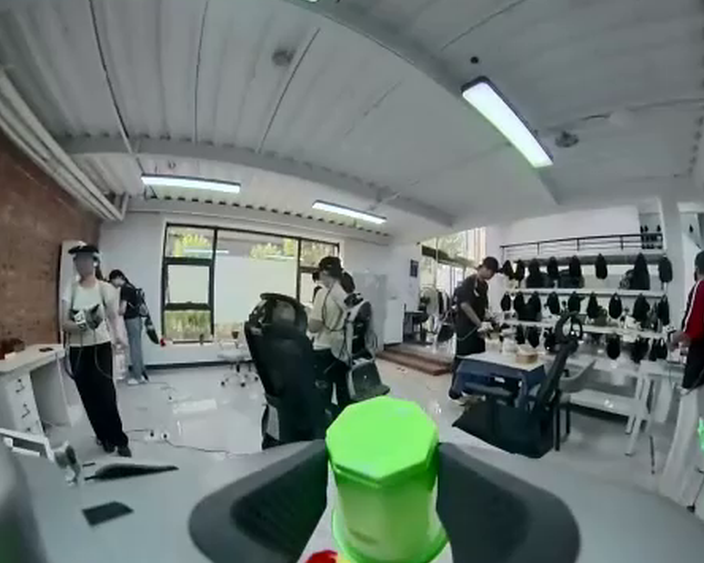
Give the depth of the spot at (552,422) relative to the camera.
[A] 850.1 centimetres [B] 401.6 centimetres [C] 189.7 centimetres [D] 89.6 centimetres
[D]
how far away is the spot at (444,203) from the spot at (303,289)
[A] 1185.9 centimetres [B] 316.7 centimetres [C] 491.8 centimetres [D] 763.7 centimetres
[B]
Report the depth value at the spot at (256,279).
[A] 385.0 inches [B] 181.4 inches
[B]
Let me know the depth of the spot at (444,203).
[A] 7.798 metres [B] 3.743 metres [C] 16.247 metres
[B]
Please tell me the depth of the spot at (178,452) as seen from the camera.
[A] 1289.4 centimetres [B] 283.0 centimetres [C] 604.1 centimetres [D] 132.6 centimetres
[D]
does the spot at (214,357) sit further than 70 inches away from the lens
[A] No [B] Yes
[B]
